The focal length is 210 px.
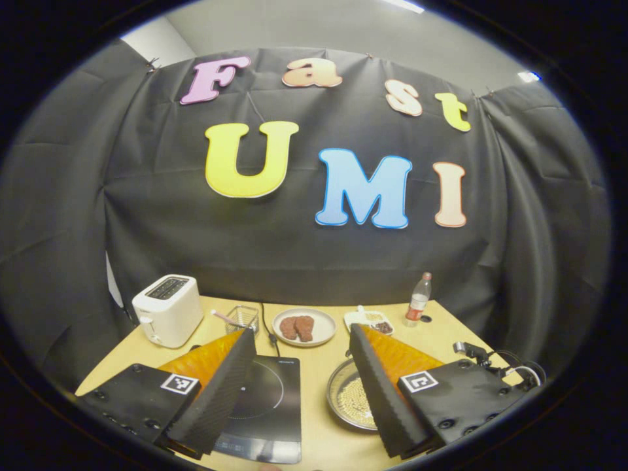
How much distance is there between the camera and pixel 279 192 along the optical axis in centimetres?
72.5

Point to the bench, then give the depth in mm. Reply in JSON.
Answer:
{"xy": [330, 363], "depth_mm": 488}

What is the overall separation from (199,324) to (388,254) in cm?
78.4

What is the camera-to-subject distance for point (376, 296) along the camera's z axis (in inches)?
33.29

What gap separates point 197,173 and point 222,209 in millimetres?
196

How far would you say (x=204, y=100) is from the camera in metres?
0.611

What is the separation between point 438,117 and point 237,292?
1.279 metres

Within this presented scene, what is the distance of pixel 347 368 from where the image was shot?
37.7cm

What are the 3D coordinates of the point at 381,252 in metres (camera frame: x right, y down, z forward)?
(0.267, 0.074, 0.799)

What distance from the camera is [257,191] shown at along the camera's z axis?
0.715 meters

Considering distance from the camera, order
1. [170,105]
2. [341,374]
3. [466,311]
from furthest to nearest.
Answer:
1. [466,311]
2. [170,105]
3. [341,374]

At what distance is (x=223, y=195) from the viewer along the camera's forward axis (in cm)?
71.1

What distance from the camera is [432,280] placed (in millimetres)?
842

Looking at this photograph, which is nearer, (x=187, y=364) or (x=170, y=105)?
(x=187, y=364)

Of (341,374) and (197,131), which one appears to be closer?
(341,374)

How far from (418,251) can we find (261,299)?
2.323ft

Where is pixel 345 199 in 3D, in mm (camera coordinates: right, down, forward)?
(118, -149, 754)

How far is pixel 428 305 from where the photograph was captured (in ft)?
2.617
